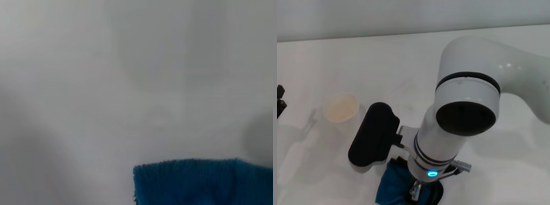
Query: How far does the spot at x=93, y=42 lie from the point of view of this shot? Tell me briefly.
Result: It's about 232 mm away.
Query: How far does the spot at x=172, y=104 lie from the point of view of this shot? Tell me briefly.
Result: It's about 227 mm away.
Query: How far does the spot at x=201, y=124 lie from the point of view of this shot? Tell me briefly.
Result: It's about 225 mm away.
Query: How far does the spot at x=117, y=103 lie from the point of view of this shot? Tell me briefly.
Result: It's about 231 mm away.
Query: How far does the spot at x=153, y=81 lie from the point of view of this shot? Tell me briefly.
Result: It's about 228 mm away.
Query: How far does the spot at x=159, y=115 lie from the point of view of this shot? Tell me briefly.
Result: It's about 228 mm away.
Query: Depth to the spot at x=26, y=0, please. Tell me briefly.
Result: Maybe 240 mm.
